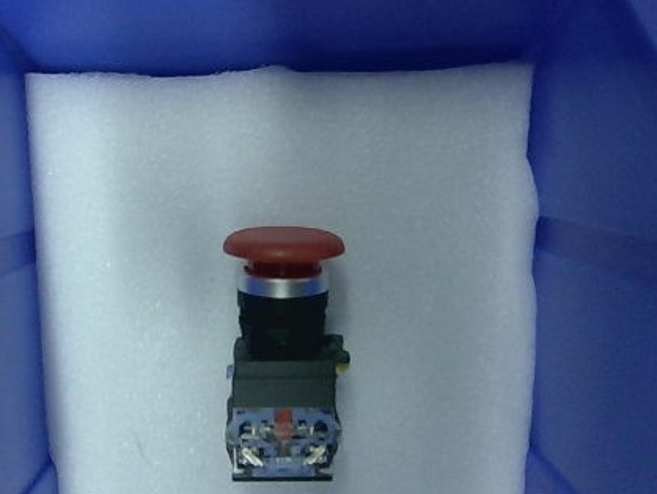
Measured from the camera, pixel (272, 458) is 229 millimeters away.
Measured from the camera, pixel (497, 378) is 262 millimeters away.
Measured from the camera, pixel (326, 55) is 242 millimeters away.
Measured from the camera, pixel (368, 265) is 254 millimeters away.
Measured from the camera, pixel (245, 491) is 261 millimeters away.
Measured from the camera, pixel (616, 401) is 205 millimeters away.
